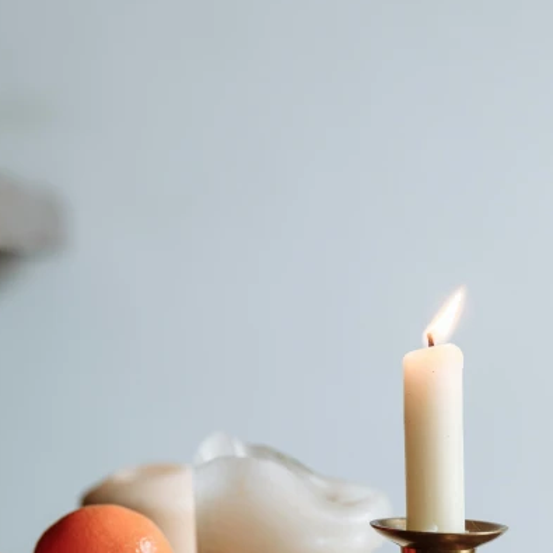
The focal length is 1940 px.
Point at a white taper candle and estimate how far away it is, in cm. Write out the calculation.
Location: (434, 430)
Opposite edges: (431, 531), (459, 290)
Apparent span = sqrt((459 - 431)**2 + (531 - 290)**2) = 243 px
Physical span ~ 8.9 cm
Distance = focal length * physical span / apparent span = 1940 * 8.9 / 243 = 71.1 cm
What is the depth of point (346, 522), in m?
0.839
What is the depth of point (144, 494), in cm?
89.2
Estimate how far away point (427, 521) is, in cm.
71.3
